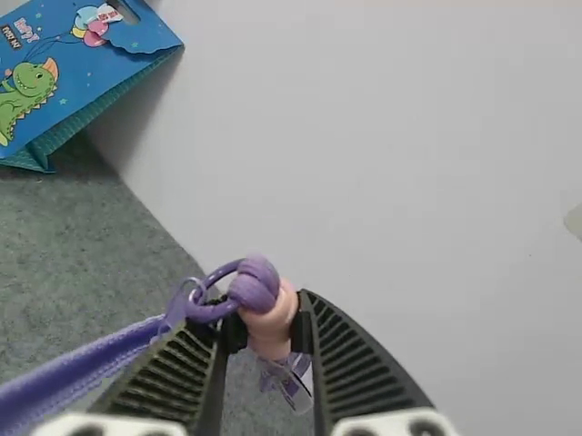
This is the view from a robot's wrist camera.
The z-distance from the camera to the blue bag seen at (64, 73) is 20 inches.
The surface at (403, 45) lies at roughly 16 inches from the camera.
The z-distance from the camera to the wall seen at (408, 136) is 17 inches.
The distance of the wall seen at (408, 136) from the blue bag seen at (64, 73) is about 16 inches.
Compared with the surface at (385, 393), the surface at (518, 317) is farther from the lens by 13 inches.
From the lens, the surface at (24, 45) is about 20 inches away.
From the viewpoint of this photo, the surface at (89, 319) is 17 inches away.
